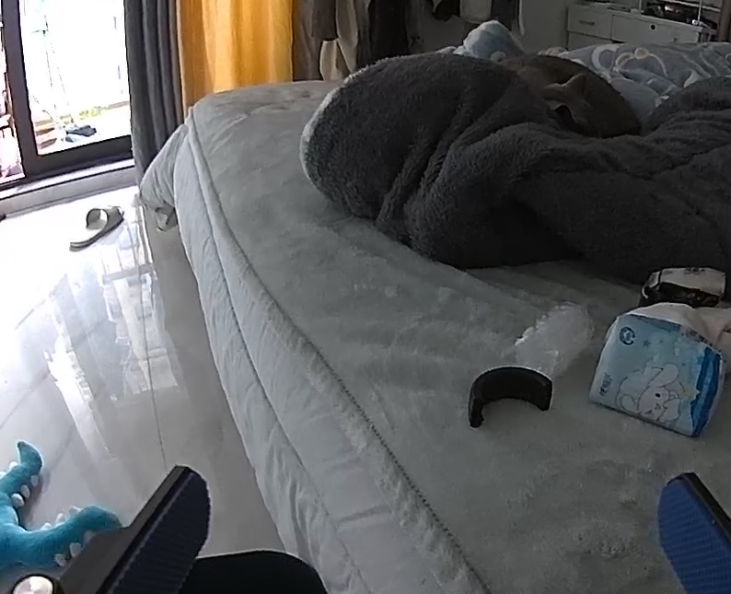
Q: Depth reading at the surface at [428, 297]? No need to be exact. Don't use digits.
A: Four hundred thirty-six millimetres.
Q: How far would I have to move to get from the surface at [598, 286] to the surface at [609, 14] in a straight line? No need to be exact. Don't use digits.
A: Two thousand two hundred fifty-eight millimetres.
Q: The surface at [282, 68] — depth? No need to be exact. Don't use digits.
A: One thousand nine hundred fifty-two millimetres.
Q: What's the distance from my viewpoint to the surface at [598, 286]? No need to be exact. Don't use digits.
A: Four hundred sixty-four millimetres.
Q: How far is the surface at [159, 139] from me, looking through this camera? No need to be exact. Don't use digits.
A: One thousand eight hundred sixty-nine millimetres.
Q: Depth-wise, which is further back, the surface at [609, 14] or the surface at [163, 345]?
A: The surface at [609, 14].
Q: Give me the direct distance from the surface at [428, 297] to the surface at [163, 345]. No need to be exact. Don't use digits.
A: Eight hundred seventy-four millimetres.
